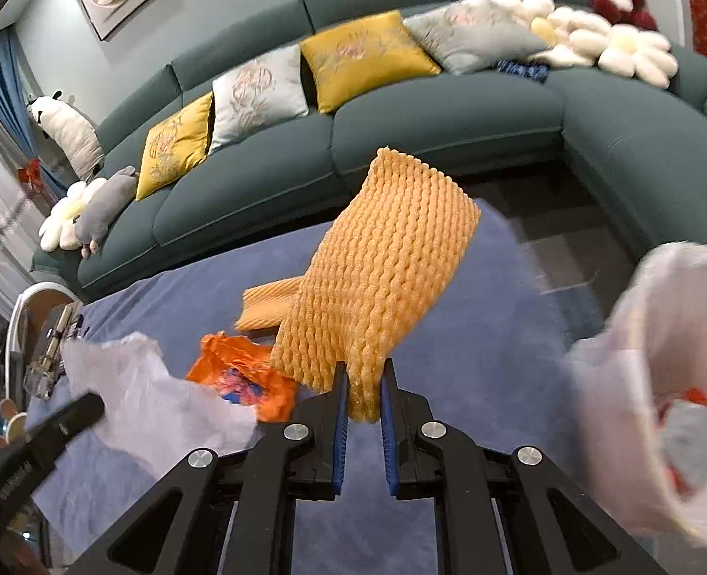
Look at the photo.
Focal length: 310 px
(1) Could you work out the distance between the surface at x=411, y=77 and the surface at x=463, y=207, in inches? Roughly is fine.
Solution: 38 in
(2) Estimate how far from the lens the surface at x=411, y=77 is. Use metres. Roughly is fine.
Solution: 0.85 m
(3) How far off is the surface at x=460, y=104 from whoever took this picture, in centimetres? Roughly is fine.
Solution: 71 cm
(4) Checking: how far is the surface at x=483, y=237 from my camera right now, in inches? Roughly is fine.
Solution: 13 in
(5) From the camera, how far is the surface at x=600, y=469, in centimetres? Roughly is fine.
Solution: 15 cm
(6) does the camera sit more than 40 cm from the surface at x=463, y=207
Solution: no
